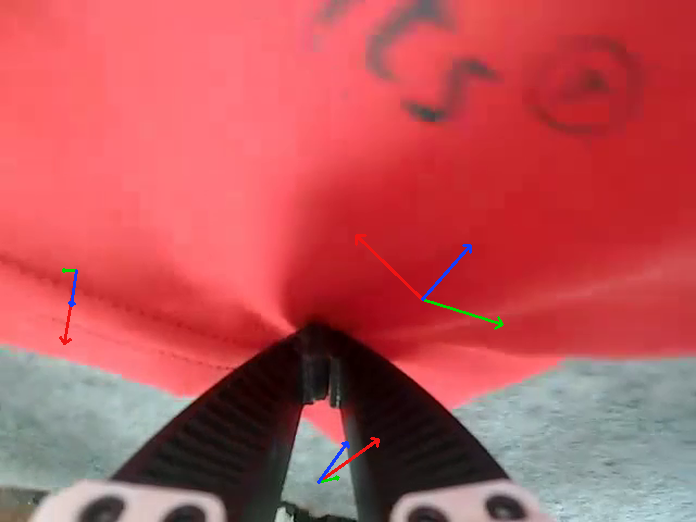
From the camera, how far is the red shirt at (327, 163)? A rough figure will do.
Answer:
95 millimetres
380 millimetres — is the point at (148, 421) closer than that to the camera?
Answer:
yep
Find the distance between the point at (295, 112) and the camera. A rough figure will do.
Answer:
88 millimetres
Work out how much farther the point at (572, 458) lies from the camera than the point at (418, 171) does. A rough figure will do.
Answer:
88 millimetres
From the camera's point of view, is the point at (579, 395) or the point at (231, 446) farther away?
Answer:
the point at (579, 395)
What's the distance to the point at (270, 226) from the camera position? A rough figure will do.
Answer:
107 millimetres
